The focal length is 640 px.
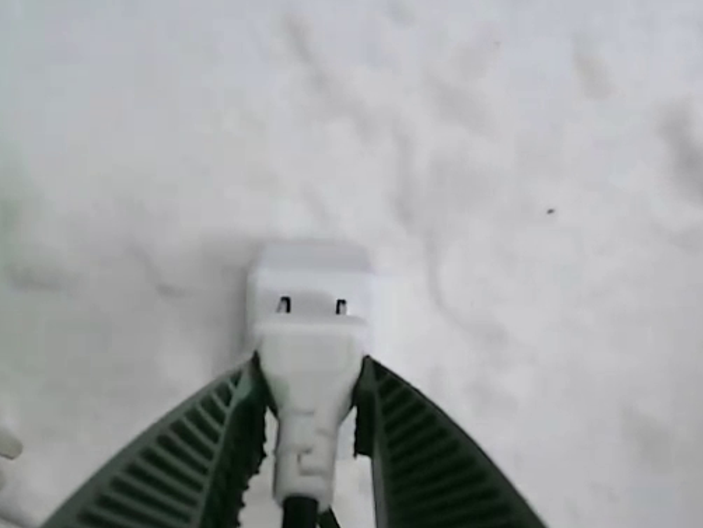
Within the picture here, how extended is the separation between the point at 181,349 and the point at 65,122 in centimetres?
5.9

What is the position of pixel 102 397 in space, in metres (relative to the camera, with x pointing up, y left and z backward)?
(-0.034, 0.063, -0.156)

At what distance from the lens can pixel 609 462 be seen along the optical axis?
172mm

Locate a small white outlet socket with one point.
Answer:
(310, 279)

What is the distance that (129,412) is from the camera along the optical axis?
159mm

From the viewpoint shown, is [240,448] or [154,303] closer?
[240,448]

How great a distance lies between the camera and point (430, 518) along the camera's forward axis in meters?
0.090

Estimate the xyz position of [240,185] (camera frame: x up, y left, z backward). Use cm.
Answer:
(1.7, 2.4, -13.8)

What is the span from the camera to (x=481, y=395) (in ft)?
0.535

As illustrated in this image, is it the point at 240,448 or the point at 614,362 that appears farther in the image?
the point at 614,362

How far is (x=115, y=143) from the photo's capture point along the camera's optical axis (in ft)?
0.424

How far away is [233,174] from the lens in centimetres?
13.6

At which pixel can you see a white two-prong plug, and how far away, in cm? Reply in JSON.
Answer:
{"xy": [310, 412], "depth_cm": 11.7}

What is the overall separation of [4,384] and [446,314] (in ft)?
0.358

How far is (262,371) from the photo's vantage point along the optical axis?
12.3 centimetres

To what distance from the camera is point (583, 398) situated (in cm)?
16.3

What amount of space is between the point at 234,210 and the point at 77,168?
0.034m

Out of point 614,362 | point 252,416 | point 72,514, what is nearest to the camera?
point 72,514

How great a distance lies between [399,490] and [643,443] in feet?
0.328
